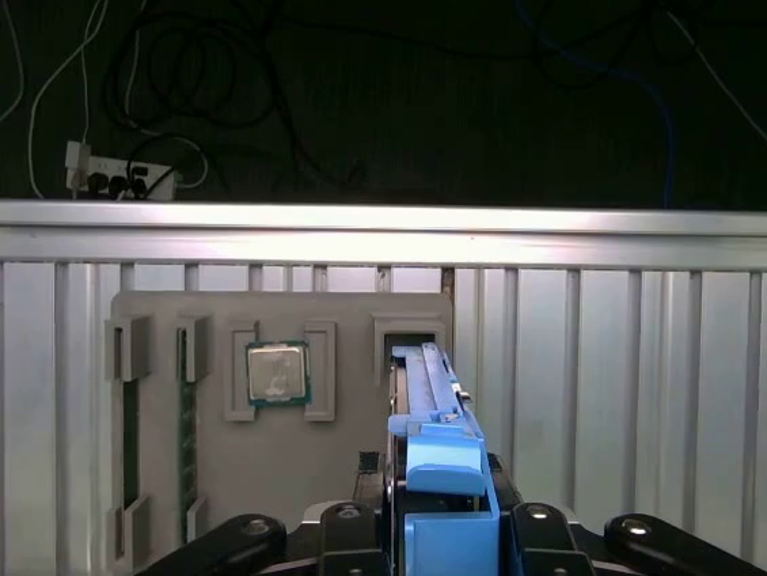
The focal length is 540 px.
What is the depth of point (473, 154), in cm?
117.9
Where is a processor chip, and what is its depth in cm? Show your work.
Position in the image: (276, 363)
Edge pixels: (277, 343), (279, 404)
Apparent span = sqrt((279 - 277)**2 + (404 - 343)**2) = 61 px
Physical span ~ 3.6 cm
Distance = focal length * physical span / apparent span = 540 * 3.6 / 61 = 31.9 cm
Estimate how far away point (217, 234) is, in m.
0.33
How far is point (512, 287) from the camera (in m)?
0.34
